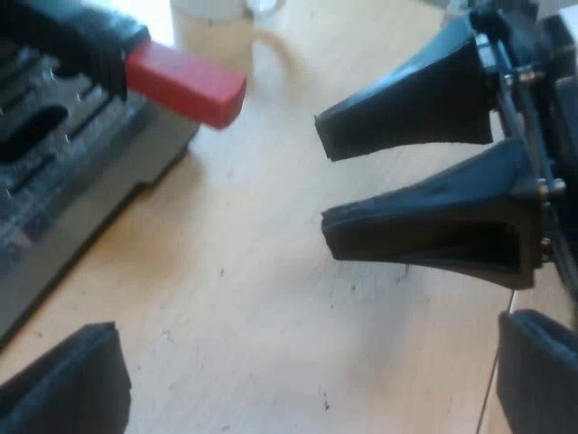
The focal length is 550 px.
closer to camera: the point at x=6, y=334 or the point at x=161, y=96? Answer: The point at x=161, y=96
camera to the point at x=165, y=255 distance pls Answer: Approx. 0.352 m
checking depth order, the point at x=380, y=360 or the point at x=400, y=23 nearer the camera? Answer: The point at x=380, y=360
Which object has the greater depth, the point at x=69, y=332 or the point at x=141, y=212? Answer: The point at x=141, y=212
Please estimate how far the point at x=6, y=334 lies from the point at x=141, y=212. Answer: Approx. 0.110 m
